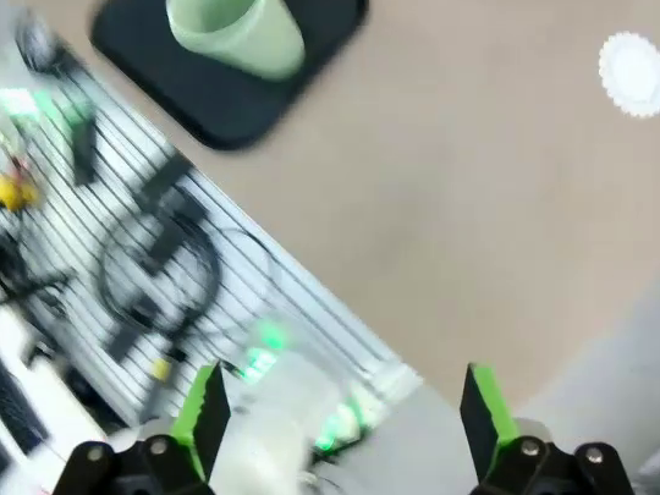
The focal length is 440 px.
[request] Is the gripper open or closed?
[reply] The gripper is open.
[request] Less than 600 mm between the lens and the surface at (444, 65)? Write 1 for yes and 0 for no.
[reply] 1
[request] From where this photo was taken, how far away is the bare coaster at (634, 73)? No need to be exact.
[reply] 378 mm.
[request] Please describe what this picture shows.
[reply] The picture shows a gripper with black and bright green fingers above a tan surface, with a pale green cup on a black tray, a white scalloped-edged item, and a ridged metallic panel holding cables and equipment with glowing green lights.
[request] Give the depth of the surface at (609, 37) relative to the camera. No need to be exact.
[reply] 378 mm.
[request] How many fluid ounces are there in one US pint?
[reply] There are 16 US fluid ounces in one US pint.
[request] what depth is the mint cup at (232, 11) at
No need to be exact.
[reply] 381 mm.
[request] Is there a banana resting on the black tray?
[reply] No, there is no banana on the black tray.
